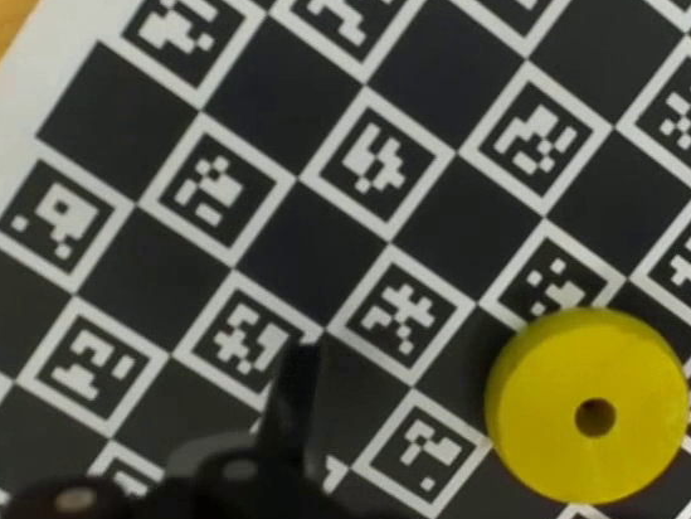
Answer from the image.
Is the spot at pixel (118, 197) out past 71 millimeters from the camera?

yes

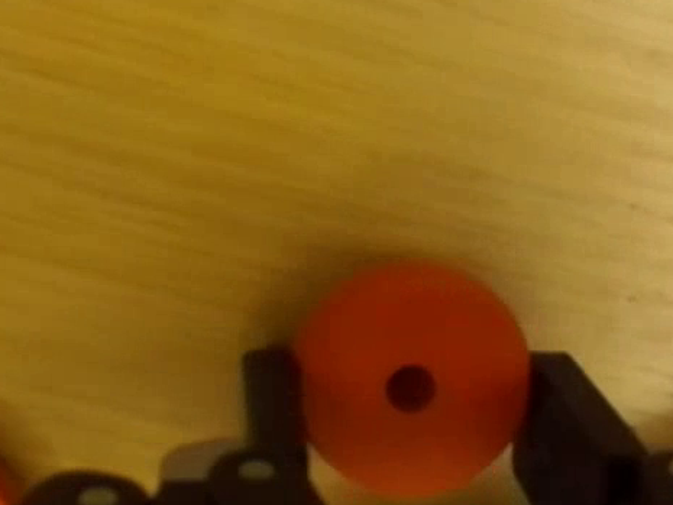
Is the spot at pixel (136, 427) out past 420 millimeters from the camera?

no

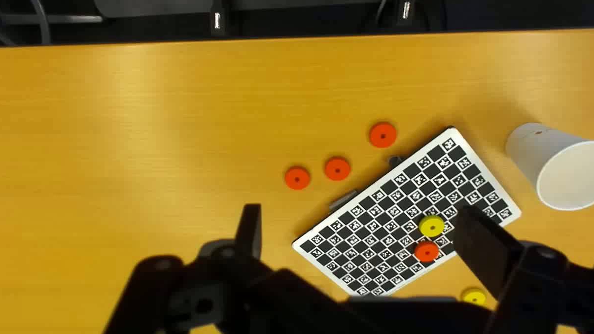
Is the spot at pixel (305, 201) out past 240 millimeters from the camera?

yes

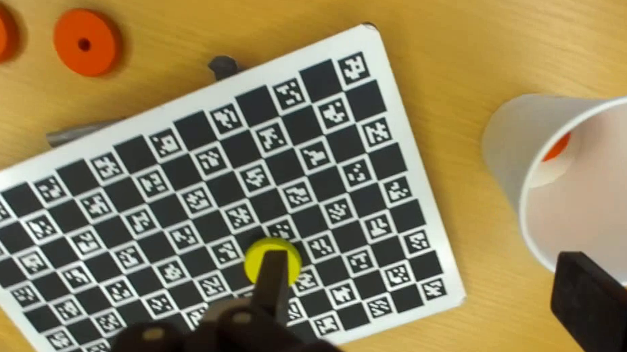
Is the spot at pixel (435, 136) out past 100 millimeters from the camera?

yes

